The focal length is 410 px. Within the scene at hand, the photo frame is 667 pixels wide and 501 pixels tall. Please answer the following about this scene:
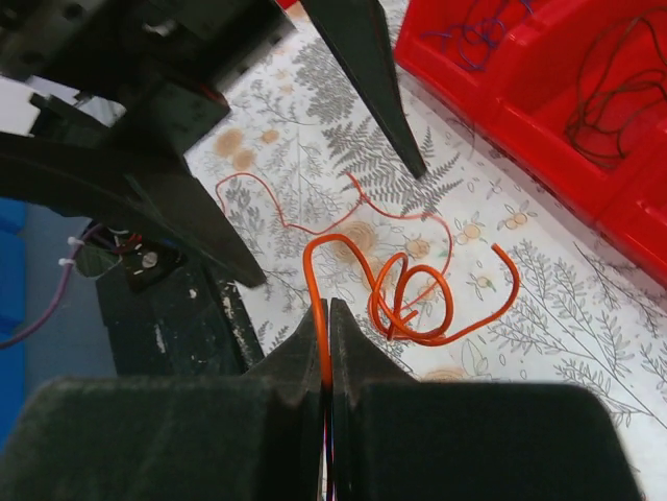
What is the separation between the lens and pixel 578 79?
331 mm

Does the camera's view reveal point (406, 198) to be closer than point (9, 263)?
Yes

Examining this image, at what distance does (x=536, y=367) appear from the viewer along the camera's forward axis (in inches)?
10.51

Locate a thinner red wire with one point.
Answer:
[321, 235]

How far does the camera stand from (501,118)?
0.307 m

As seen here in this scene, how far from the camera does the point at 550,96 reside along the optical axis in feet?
1.095

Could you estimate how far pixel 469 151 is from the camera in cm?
35.2

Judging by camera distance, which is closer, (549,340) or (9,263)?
(549,340)

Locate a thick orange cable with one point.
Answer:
(417, 297)

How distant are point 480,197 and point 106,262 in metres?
0.404

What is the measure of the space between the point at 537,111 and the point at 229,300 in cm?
31.5

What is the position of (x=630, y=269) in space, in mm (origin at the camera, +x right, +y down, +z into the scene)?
(198, 10, 271)

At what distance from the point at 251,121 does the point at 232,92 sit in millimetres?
69

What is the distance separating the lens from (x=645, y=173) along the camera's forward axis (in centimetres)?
23.4

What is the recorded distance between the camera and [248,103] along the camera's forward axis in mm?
488

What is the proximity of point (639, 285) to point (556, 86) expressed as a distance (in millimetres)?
169

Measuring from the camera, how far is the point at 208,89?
18.1 cm

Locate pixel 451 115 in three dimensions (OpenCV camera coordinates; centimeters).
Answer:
(10.8, -12.8, 37.4)

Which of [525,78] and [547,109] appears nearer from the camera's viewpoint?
[525,78]
